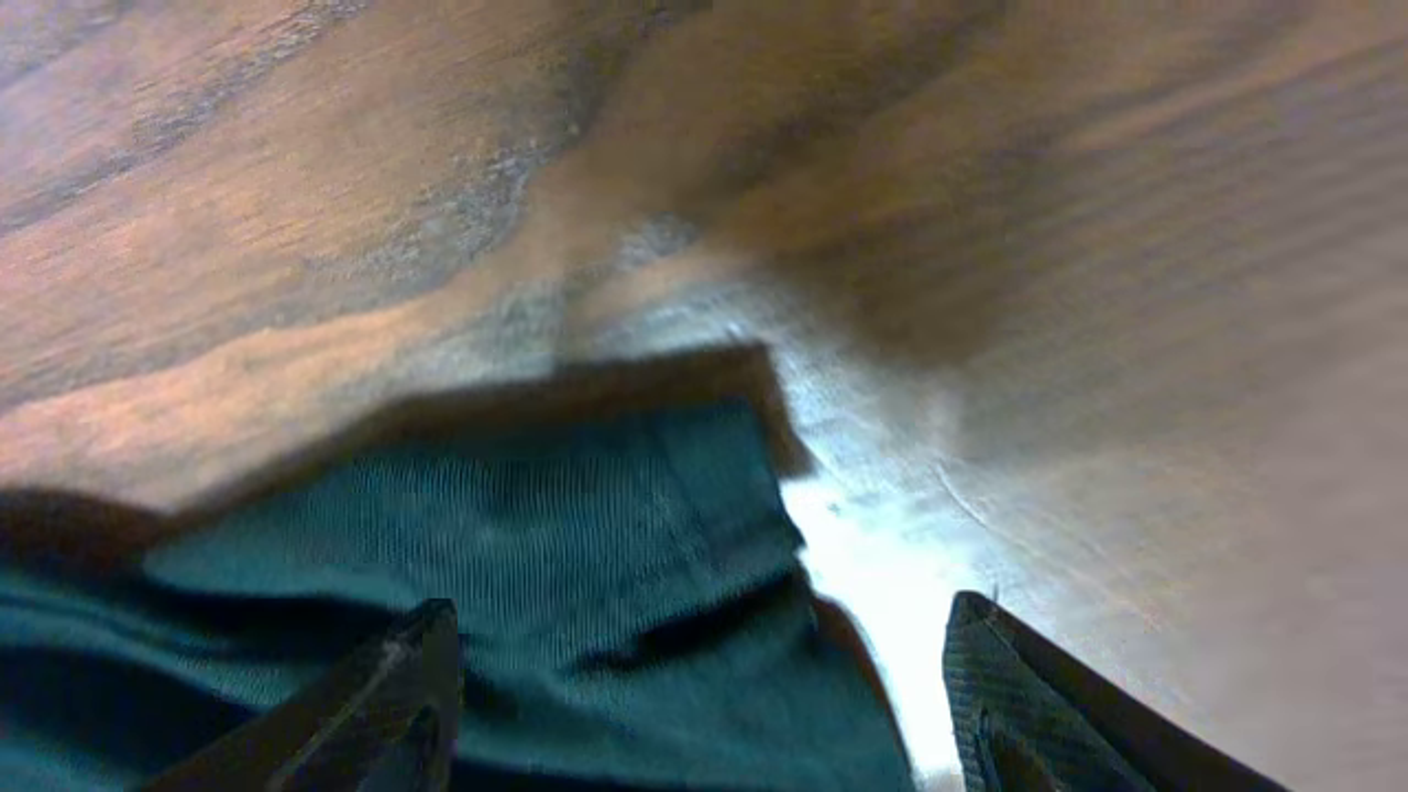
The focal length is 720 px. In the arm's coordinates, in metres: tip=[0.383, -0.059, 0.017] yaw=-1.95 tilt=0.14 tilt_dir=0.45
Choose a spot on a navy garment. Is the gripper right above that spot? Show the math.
Navy garment: pixel (603, 540)
Where the gripper would land: (710, 571)
Error right in the image ~ -0.016 m
Error up in the image ~ 0.005 m
Image right, in the arm's axes = (cos(yaw), sin(yaw)) = (cos(-1.95), sin(-1.95)) = (-0.370, -0.929)
Image up, in the arm's axes = (-sin(yaw), cos(yaw)) = (0.929, -0.370)
Move = error right * image right + error up * image up = -0.016 * (-0.370, -0.929) + 0.005 * (0.929, -0.370) = (0.011, 0.013) m
New position = tip + move = (0.383, -0.059) + (0.011, 0.013) = (0.394, -0.046) m
Distance to move = sqrt(0.011**2 + 0.013**2) = 0.017 m
Lined up (within 0.02 m)? 0.017 < 0.02, so yes
